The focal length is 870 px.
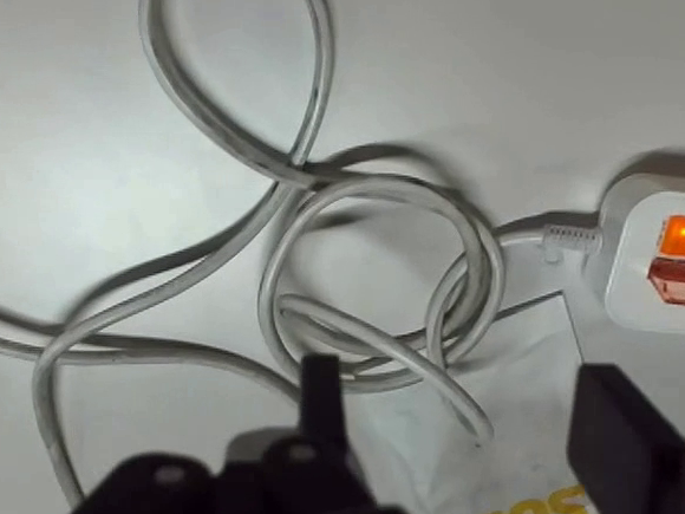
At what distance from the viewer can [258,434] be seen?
0.492 meters

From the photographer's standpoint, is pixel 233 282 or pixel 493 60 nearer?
pixel 493 60

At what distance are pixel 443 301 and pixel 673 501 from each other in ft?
1.150

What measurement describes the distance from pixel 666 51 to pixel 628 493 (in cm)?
35.5

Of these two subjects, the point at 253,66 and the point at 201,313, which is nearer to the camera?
the point at 253,66

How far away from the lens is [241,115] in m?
0.444

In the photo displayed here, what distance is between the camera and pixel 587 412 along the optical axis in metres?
0.162

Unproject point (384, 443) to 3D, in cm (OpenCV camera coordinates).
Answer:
(2.5, 11.1, 50.8)

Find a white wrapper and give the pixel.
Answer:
(514, 467)

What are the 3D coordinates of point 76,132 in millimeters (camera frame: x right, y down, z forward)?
(-136, -63, 441)

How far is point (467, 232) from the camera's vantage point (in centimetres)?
44.5

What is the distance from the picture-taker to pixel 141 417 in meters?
0.500

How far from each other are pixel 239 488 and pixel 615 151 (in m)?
0.385

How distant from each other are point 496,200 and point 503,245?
0.081 feet

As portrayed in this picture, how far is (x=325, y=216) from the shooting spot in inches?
18.35

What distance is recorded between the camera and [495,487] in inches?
20.34

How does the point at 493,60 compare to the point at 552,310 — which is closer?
the point at 493,60

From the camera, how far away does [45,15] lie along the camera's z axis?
0.421 m
